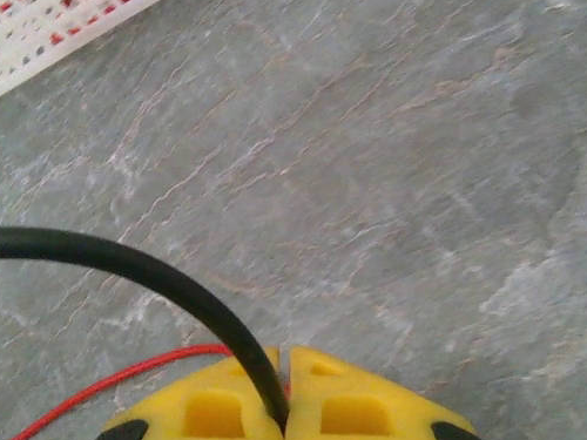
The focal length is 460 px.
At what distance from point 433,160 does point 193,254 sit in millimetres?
95

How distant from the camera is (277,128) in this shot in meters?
0.185

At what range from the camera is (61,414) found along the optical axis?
17.2 centimetres

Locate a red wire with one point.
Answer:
(36, 424)

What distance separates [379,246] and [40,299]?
0.144 m

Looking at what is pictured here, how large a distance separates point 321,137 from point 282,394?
0.122 m

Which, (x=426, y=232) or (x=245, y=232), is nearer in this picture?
(x=426, y=232)

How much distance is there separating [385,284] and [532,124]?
0.072m

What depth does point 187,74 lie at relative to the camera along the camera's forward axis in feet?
0.696

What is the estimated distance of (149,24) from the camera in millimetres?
234

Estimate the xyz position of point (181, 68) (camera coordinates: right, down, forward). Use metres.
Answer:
(-0.053, -0.072, 0.215)

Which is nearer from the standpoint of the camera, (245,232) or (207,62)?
(245,232)

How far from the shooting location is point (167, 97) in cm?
21.1

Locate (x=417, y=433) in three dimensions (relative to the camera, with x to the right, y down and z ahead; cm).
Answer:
(1.6, 2.8, 6.2)

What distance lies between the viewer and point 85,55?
0.242 metres

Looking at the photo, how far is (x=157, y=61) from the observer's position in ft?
0.727

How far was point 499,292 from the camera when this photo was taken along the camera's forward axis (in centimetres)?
13.8

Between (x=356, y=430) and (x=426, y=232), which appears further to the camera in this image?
(x=426, y=232)
